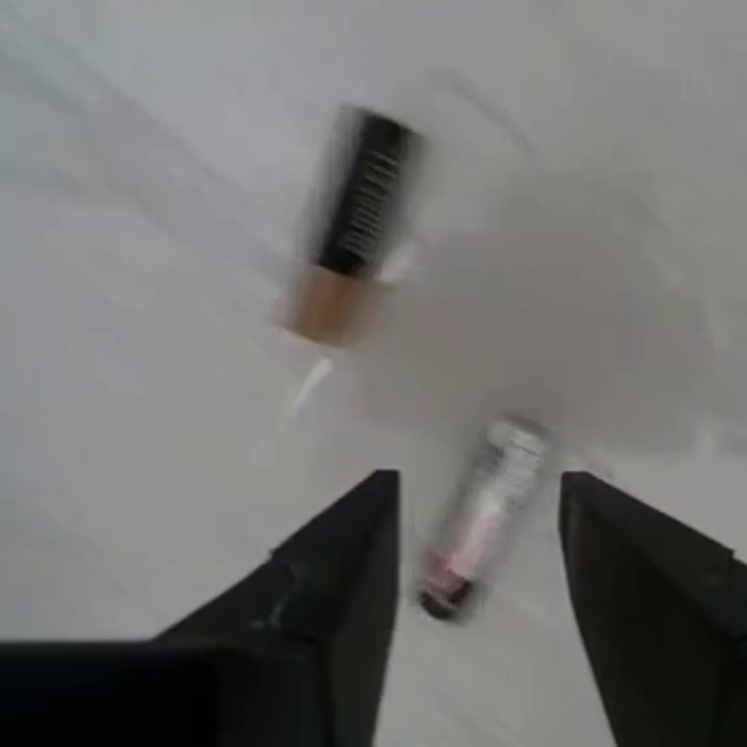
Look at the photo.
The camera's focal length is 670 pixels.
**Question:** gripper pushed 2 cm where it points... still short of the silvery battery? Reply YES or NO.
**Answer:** YES.

